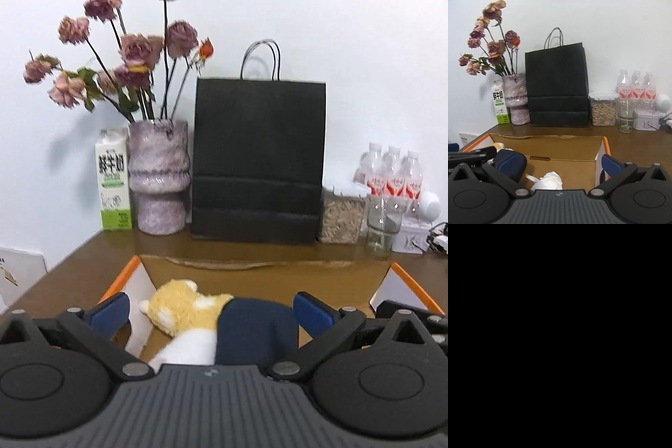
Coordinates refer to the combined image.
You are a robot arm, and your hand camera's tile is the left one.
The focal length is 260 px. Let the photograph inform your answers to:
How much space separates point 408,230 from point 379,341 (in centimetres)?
53.9

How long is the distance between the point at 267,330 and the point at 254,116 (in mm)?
391

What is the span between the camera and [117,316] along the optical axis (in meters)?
0.120

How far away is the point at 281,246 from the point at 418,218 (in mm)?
404

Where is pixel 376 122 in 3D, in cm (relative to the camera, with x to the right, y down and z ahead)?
(37.9, -25.0, 52.0)

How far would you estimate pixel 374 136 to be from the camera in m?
0.533

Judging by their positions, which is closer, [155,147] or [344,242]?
[155,147]

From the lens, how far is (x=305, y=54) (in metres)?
0.486

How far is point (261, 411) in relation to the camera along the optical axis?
4.4cm

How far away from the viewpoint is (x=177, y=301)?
24.2 centimetres

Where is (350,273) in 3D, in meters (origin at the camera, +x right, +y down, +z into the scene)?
(0.162, 0.062, 0.294)

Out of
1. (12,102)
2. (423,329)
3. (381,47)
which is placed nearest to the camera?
(423,329)

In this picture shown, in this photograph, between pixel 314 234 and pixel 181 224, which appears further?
pixel 181 224

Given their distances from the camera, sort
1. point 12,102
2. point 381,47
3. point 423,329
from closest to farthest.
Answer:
point 423,329, point 381,47, point 12,102

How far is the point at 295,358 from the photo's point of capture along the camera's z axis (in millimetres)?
65

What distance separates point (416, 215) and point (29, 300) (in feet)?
2.749

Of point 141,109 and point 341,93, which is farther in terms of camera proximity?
point 341,93

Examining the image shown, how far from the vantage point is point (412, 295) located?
231 mm

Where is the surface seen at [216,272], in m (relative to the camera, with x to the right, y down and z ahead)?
(-0.009, 0.056, 0.295)

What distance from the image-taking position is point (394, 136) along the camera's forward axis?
0.523m

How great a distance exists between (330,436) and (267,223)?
0.482m

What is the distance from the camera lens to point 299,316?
0.425ft

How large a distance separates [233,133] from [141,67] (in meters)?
0.211
